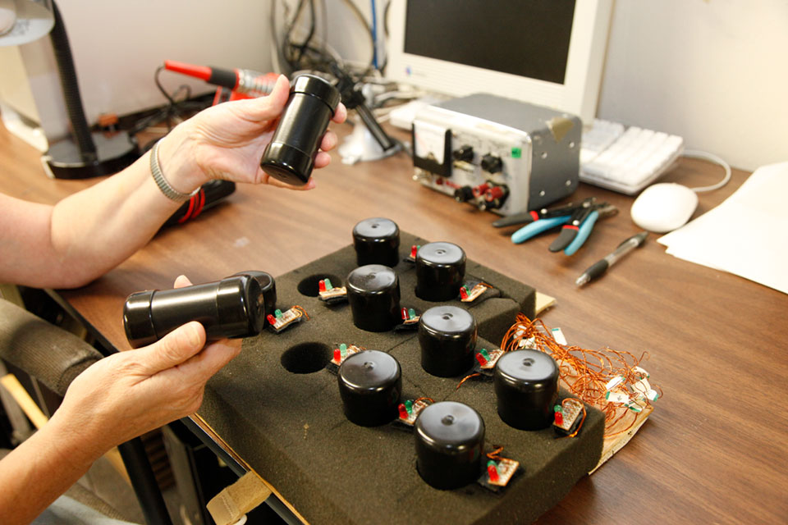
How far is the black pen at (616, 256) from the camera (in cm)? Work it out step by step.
Edge pixels: (576, 286), (647, 232)
Actual span across the line of sight: about 13.7 cm
Span in pixels = sqrt((647 - 576)^2 + (286 - 232)^2) = 89 px
Focal length: about 610 px
Distance from the camera = focal length * actual span / span in pixels = 610 * 13.7 / 89 = 93.9 cm
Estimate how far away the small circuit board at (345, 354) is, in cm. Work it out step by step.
Edge pixels: (330, 362), (355, 345)
Actual span across the line of sight: about 3.4 cm
Span in pixels = sqrt((355 - 330)^2 + (362 - 345)^2) = 30 px
Distance from the camera = focal length * actual span / span in pixels = 610 * 3.4 / 30 = 69.1 cm
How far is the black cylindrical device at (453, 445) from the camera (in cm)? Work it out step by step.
Edge pixels: (449, 401), (449, 490)
Actual span across the line of sight: about 7.6 cm
Span in pixels = 490 - 401 = 89 px
Distance from the camera = focal length * actual span / span in pixels = 610 * 7.6 / 89 = 52.1 cm
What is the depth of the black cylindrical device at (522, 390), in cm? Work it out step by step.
Edge pixels: (526, 349), (526, 431)
Actual span across the line of sight: about 7.6 cm
Span in pixels = 431 - 349 = 82 px
Distance from the camera = focal length * actual span / span in pixels = 610 * 7.6 / 82 = 56.5 cm
